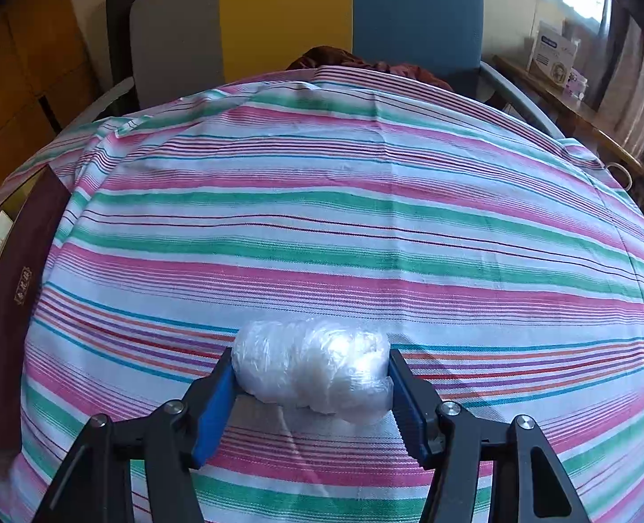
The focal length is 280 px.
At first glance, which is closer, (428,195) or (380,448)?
(380,448)

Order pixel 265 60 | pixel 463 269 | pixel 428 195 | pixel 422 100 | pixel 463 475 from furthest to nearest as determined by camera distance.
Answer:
pixel 265 60 > pixel 422 100 > pixel 428 195 > pixel 463 269 > pixel 463 475

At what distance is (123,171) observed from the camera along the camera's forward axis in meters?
0.21

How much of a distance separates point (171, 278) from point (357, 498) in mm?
157

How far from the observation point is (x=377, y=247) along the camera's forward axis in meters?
0.16

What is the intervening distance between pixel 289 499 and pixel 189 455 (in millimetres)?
63

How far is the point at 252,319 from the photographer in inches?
5.39

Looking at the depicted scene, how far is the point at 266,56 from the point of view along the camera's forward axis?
60.8 centimetres

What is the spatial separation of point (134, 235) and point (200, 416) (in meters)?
0.16

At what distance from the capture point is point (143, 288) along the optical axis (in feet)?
0.47

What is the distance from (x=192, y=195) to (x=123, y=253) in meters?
0.07

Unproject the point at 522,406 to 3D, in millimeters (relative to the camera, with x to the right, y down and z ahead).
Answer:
(113, 77, 105)

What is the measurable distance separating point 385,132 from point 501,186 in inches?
4.65

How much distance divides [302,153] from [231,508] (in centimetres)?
24.2

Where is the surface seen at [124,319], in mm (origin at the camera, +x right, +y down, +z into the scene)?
(-119, 33, 132)

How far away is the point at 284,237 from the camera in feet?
0.55

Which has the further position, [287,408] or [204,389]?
[287,408]

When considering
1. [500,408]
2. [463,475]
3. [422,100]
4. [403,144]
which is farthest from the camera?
[422,100]

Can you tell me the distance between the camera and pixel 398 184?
0.19m

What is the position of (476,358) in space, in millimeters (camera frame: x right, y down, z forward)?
(84, 51, 124)

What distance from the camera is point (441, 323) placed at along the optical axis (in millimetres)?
137

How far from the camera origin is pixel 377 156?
21.3cm
